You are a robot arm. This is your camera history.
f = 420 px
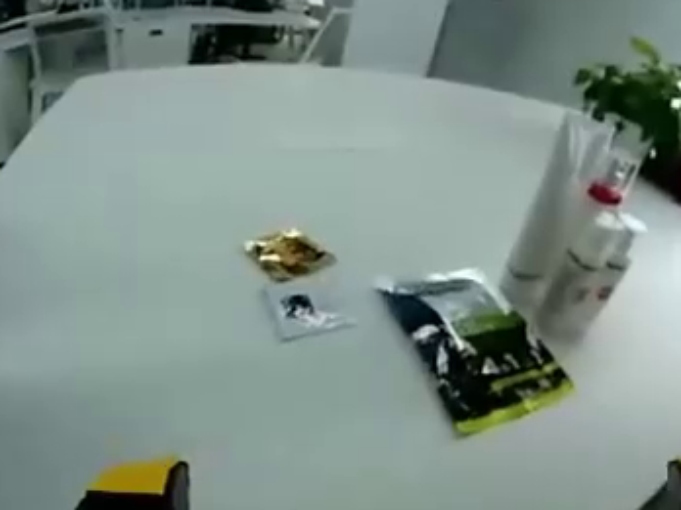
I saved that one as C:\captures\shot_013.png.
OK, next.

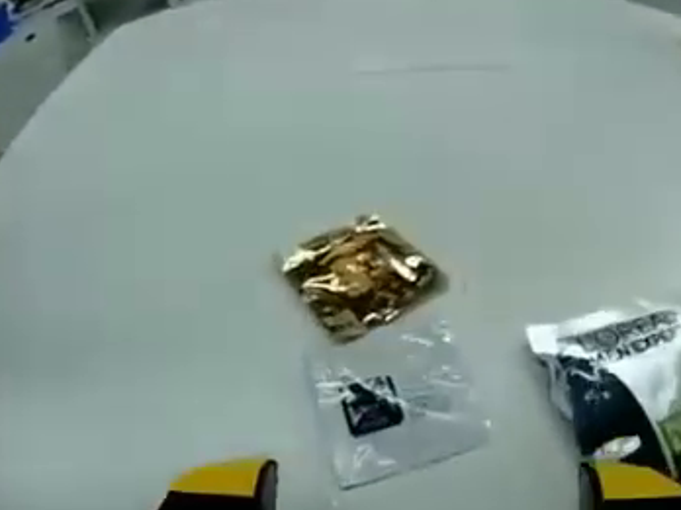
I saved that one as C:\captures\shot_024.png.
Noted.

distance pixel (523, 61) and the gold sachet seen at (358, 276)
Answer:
~34.8 cm
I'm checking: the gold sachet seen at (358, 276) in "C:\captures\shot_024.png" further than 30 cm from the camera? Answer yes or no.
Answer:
No
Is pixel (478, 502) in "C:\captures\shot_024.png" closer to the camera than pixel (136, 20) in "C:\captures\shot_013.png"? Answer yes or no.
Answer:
Yes
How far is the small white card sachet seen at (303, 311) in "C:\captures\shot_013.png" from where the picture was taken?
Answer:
~33.3 cm
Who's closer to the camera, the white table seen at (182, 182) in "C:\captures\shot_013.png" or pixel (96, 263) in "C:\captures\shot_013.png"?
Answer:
Pixel (96, 263) in "C:\captures\shot_013.png"
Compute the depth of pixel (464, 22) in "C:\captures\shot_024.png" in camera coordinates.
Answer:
~49.7 cm
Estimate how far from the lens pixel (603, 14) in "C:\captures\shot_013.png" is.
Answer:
~202.2 cm
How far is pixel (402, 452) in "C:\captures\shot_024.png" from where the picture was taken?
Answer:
~14.6 cm
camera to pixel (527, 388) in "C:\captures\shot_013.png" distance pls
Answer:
~28.5 cm
